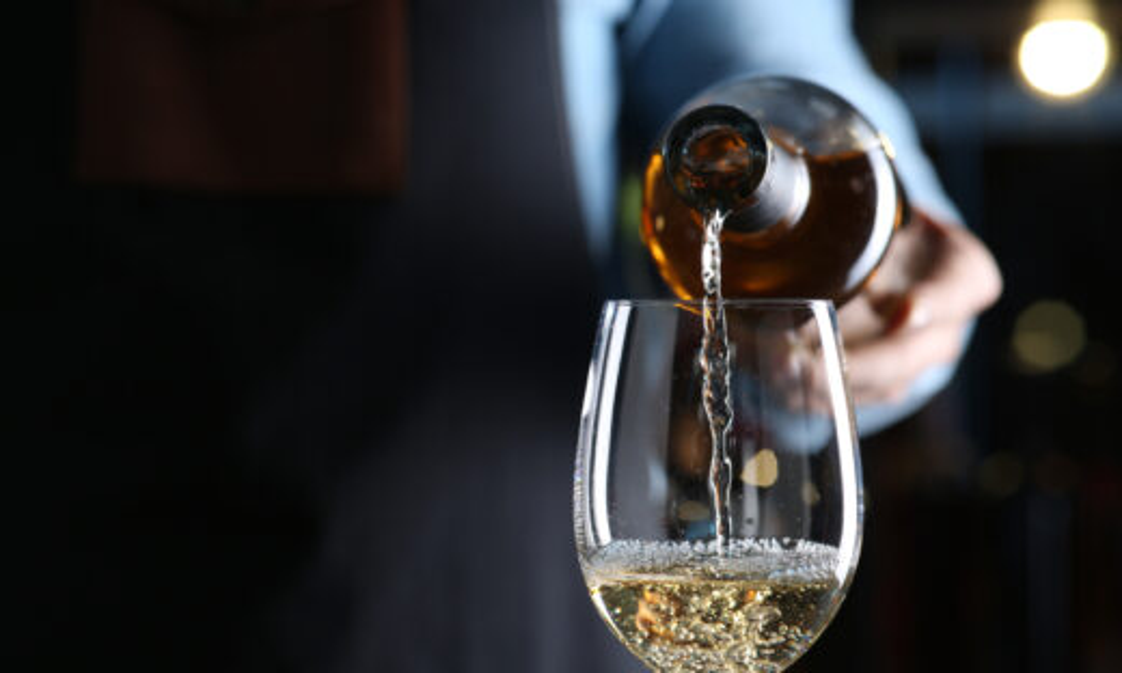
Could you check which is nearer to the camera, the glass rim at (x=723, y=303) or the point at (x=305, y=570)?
glass rim at (x=723, y=303)
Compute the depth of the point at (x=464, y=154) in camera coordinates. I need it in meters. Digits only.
0.864
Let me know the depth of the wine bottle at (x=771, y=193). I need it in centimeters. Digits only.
58.5
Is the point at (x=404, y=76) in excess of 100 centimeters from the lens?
No.
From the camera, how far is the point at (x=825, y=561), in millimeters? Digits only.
575
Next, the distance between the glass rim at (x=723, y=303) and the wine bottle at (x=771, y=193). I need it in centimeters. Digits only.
3.6
